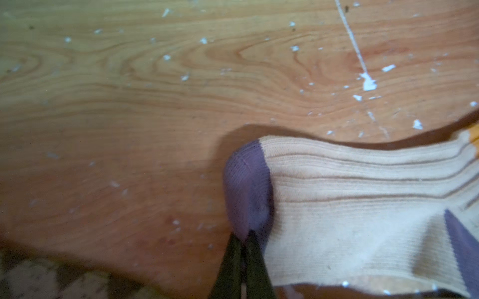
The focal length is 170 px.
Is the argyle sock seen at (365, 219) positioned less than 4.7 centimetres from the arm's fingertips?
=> no
